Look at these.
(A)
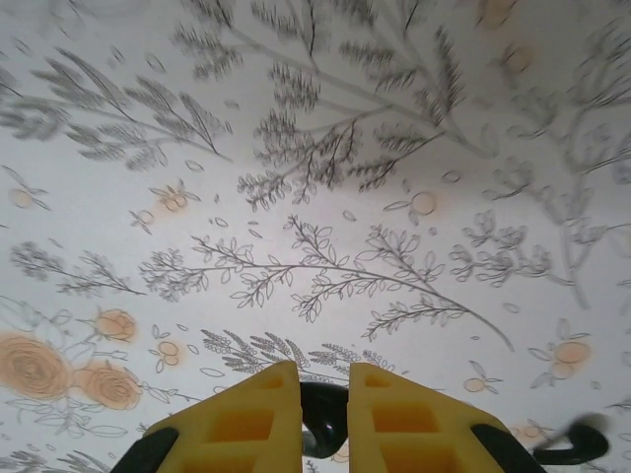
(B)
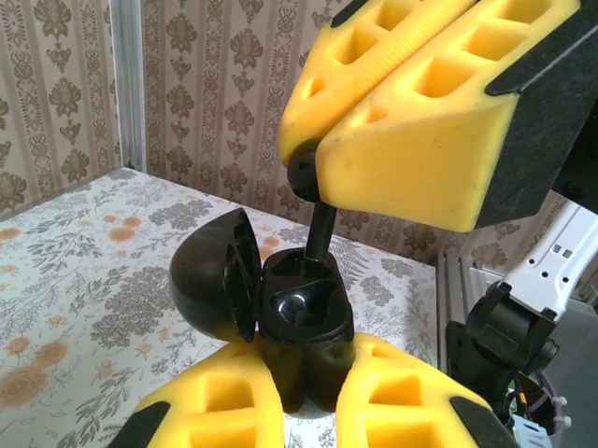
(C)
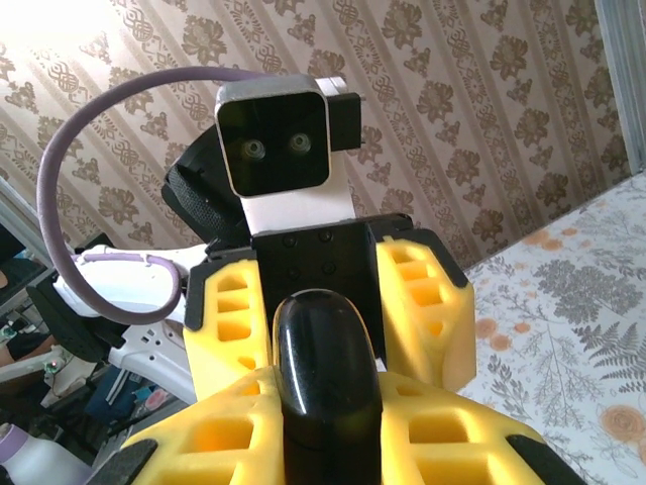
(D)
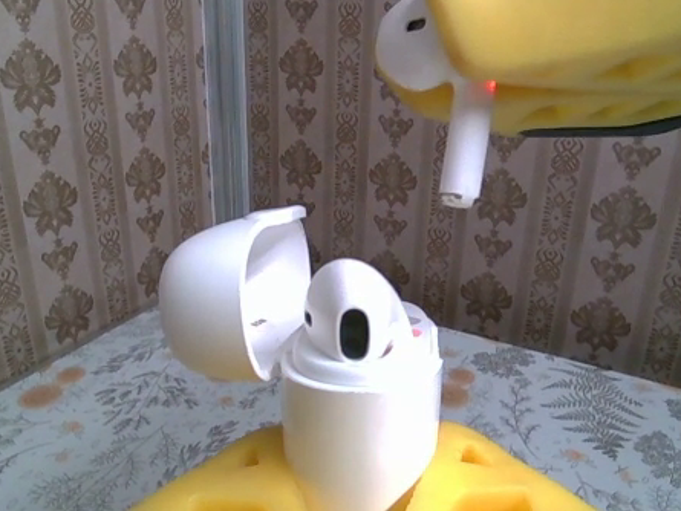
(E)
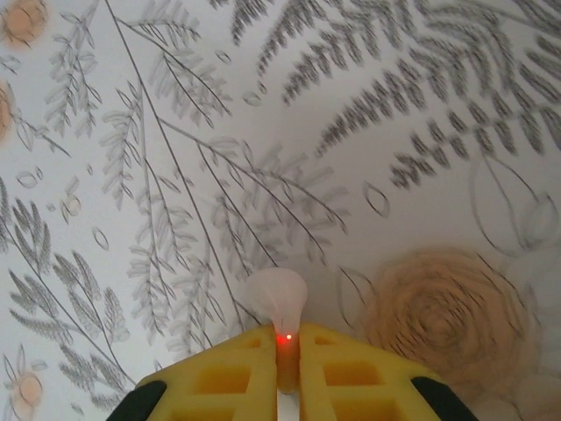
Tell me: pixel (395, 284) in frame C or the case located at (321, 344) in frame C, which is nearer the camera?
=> The case located at (321, 344) in frame C
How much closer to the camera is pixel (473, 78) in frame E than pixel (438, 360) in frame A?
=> 3.3 in
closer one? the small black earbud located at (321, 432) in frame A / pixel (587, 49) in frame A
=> The small black earbud located at (321, 432) in frame A
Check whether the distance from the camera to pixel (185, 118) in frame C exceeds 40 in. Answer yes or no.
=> No
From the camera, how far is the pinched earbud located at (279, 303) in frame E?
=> 3.7 in
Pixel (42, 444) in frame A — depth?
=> 8.2 in
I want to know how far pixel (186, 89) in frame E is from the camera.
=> 4.2 in
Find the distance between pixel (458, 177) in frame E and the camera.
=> 3.4 in
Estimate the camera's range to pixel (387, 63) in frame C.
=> 25.5 in
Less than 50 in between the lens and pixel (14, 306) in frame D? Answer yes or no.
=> Yes
